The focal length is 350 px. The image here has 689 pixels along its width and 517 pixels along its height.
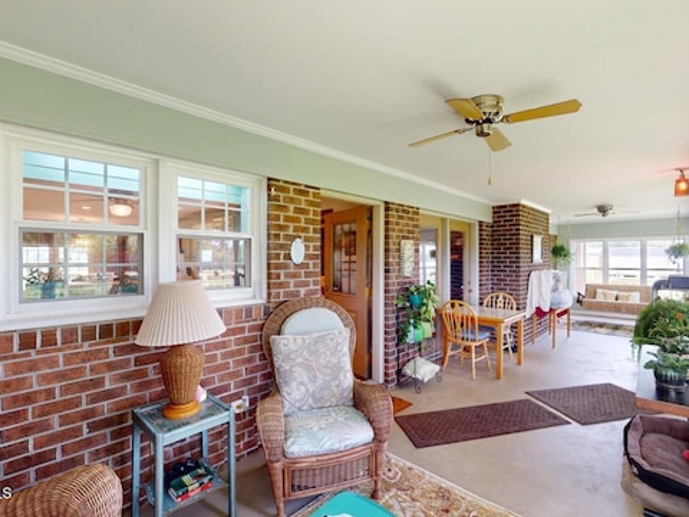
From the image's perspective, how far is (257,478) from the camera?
2.33 metres

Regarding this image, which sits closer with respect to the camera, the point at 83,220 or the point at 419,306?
the point at 83,220

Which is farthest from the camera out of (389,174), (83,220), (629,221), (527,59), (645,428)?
(629,221)

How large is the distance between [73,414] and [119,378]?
0.24m

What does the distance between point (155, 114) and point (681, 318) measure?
143 inches

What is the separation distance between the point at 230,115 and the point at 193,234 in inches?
32.5

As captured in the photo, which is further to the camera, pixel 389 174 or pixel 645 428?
pixel 389 174

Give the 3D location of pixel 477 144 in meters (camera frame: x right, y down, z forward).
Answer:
(1.08, -0.92, 2.78)

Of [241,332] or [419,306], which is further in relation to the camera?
[419,306]

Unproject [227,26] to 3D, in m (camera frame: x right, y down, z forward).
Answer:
(-0.47, -0.94, 1.44)

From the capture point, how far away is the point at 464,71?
1695 millimetres

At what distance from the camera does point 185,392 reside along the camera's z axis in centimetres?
191

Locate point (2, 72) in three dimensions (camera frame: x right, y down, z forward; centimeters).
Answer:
(-154, -84, 165)

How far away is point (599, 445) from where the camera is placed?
2622 mm

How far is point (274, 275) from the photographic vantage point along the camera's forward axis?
8.87 ft

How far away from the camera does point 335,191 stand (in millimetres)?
3161

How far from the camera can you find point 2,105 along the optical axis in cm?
164

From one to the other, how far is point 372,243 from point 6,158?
279 centimetres

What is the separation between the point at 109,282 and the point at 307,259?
1365mm

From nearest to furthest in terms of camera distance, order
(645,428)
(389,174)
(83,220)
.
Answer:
1. (83,220)
2. (645,428)
3. (389,174)

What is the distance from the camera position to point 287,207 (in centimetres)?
280

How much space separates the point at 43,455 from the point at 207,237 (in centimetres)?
140

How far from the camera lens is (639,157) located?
3.03 metres
